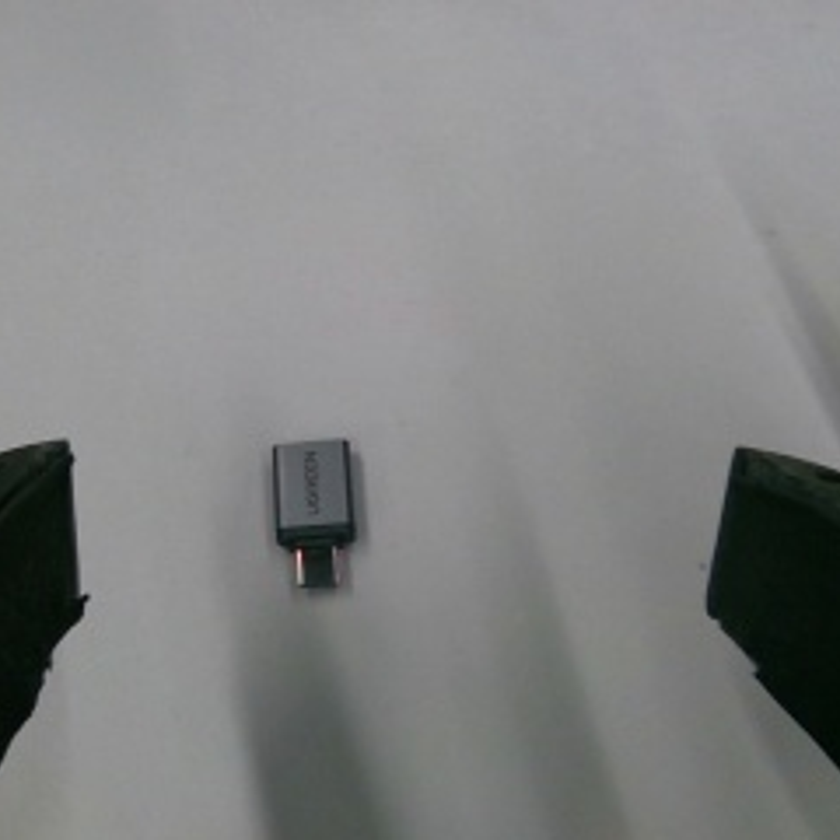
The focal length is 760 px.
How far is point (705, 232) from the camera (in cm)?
15.8
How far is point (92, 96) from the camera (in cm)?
18.6
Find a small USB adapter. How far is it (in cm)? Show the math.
Location: (309, 463)
Edge pixels: (315, 442), (315, 586)
Span in the image = 586 - 442 = 144 px
Actual span ≈ 2.6 cm
Distance from the camera = focal length × actual span / span in the image = 760 × 2.6 / 144 = 13.7 cm
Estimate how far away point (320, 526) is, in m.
0.135
